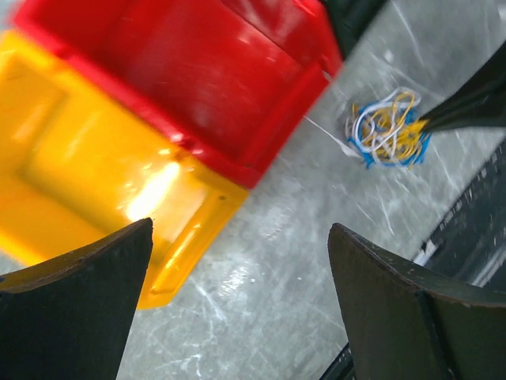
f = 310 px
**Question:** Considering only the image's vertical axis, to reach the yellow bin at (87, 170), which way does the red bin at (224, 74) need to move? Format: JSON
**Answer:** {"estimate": "down"}

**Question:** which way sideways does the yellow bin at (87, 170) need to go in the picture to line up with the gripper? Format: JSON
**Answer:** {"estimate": "right"}

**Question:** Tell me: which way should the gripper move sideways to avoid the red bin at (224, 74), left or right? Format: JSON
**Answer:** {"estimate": "right"}

